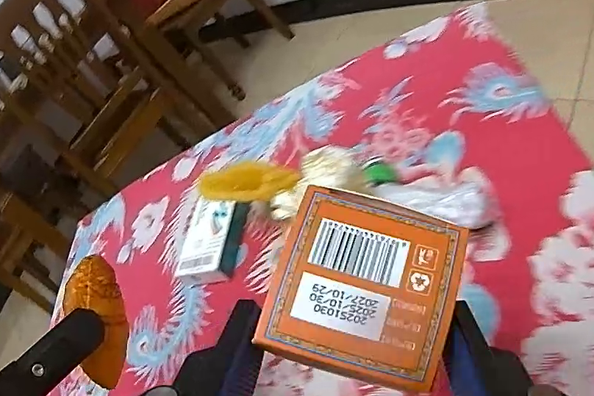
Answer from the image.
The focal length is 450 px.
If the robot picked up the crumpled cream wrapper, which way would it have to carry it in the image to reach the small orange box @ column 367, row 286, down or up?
down

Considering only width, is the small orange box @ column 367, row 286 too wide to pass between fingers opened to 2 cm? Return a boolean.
true

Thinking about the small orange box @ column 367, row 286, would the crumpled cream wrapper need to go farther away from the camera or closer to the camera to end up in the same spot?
closer

